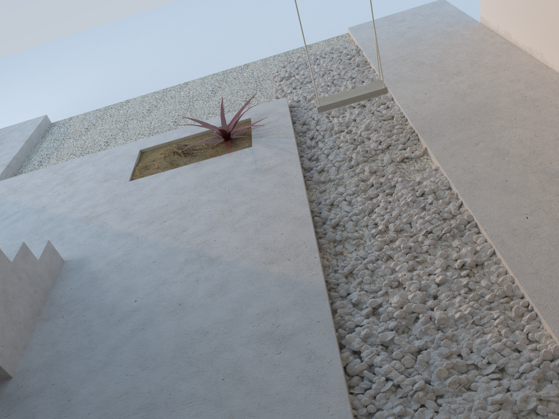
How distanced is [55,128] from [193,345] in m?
4.52

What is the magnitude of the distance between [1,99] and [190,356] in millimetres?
10562

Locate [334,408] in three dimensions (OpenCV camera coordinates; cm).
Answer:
(21, 75, 178)

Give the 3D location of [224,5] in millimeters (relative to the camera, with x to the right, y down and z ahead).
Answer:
(-1296, -4799, 12012)

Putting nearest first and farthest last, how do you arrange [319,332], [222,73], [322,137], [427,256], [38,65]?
[319,332] < [427,256] < [322,137] < [222,73] < [38,65]

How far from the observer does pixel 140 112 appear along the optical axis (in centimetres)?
547

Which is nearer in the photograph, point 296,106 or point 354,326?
point 354,326

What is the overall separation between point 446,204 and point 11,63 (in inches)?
562

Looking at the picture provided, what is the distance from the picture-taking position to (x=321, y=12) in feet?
30.3

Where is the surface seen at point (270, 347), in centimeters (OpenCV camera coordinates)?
(-4, 61, 210)

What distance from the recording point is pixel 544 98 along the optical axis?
10.9 feet

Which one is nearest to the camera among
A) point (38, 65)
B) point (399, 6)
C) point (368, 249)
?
point (368, 249)

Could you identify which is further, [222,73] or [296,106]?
[222,73]

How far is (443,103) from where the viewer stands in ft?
11.9

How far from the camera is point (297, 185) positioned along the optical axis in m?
3.15

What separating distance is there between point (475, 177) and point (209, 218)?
1614 millimetres

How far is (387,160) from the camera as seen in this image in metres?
3.27

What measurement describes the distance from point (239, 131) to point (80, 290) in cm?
174

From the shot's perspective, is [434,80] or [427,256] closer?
[427,256]

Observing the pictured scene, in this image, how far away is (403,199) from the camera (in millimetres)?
2839

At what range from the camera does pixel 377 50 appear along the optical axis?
10.1 ft

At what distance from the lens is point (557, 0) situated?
337 centimetres

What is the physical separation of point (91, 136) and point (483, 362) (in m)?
4.64
